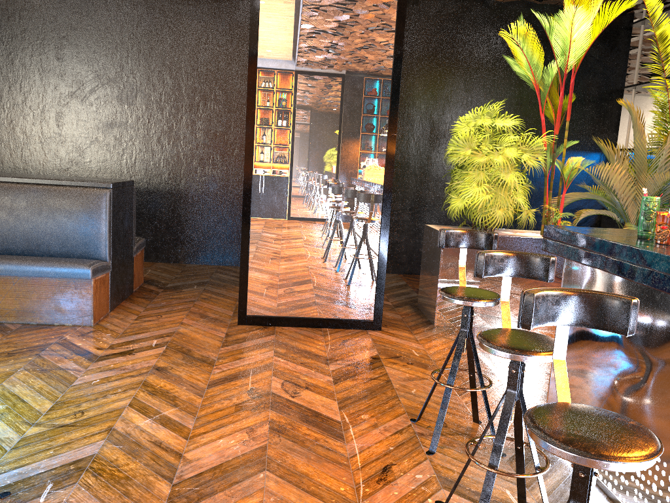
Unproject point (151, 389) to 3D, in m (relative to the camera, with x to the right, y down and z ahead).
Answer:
(-1.11, 0.84, 3.52)

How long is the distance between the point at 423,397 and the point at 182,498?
1.73 m

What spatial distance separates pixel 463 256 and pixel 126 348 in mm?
2533

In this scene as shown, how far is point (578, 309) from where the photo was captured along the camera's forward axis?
1.65 m

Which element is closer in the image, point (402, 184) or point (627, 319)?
point (627, 319)

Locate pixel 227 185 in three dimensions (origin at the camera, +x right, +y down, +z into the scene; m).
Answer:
(-1.40, -0.86, 7.52)

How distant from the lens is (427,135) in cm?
764

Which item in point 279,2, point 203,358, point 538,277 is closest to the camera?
point 538,277

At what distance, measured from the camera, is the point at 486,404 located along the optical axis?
3009mm

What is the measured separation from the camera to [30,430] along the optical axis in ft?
9.57

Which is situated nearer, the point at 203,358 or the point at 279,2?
the point at 203,358

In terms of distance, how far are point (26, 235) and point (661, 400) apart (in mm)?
4705

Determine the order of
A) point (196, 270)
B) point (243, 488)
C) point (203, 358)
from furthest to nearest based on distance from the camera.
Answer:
1. point (196, 270)
2. point (203, 358)
3. point (243, 488)

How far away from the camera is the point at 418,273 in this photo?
7913 mm

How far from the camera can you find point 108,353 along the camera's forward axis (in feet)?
13.4

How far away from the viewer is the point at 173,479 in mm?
2558

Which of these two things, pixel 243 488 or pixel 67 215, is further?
pixel 67 215

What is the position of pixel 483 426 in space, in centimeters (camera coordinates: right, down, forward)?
(85, 99, 331)

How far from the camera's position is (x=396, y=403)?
3552mm

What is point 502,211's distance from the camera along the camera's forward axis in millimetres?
5195

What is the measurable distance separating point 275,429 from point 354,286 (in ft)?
6.94

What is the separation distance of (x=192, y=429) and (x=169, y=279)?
12.4 feet

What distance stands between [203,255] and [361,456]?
5204mm
